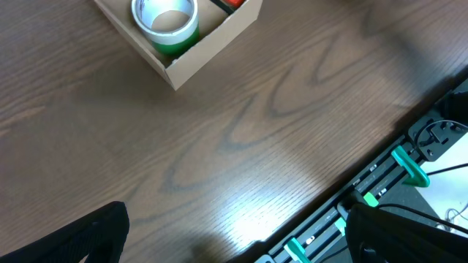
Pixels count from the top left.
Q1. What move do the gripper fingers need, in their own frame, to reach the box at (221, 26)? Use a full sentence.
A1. For the jaws to reach the box at (221, 26), they need to travel 1.8cm left, 6.0cm up and 27.6cm forward.

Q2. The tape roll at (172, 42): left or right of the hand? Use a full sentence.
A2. With respect to the fingers, the tape roll at (172, 42) is located on the left.

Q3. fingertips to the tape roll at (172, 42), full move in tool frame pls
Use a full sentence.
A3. The TCP reaches the tape roll at (172, 42) after a tool-frame translation of 8.9cm left, 3.8cm up and 28.8cm forward.

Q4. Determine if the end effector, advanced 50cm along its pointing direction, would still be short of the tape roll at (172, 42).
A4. no

